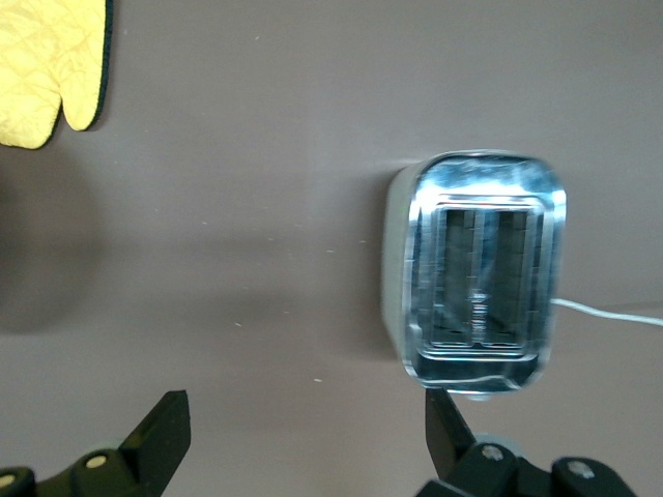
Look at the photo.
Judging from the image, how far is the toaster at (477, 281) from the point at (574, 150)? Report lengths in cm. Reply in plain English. Measured in 3D, the distance from the toaster at (477, 281) to the point at (574, 150) is 30.4 centimetres.
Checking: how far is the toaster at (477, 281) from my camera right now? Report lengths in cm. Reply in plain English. The toaster at (477, 281) appears at a camera distance of 40.0 centimetres.
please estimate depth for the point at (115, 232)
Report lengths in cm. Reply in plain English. In this image, the depth of the point at (115, 232) is roughly 57.0 centimetres.
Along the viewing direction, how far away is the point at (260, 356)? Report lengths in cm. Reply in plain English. From where the picture was taken, the point at (260, 356) is about 59.6 centimetres away.
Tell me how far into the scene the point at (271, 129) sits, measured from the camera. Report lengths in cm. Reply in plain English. From the viewpoint of this photo, the point at (271, 129) is 55.2 centimetres away.
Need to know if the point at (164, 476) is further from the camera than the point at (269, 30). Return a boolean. false
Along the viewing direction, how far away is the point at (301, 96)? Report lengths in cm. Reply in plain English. The estimated depth of the point at (301, 96) from the camera is 54.7 centimetres.
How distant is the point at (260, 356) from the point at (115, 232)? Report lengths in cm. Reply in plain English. The point at (115, 232) and the point at (260, 356) sit about 27.5 centimetres from each other.
